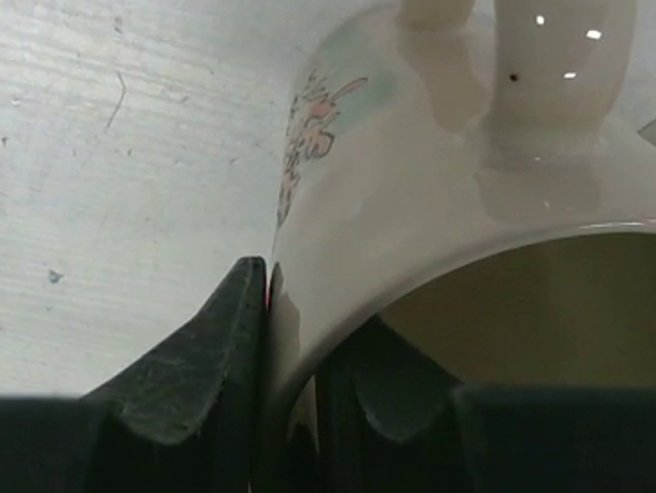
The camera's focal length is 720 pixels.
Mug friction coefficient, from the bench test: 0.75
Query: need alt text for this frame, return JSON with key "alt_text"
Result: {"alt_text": "Wrist camera view of dark gripper fingers on either side of the rim of a cream mug with a floral print"}
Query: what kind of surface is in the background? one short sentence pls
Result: It's a pale, whitish-grey surface with scuffs and small dark specks.
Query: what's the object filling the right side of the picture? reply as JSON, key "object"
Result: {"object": "mug"}
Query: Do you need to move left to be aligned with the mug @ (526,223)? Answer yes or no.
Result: No.
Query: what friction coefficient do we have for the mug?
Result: 0.75, per the bench test
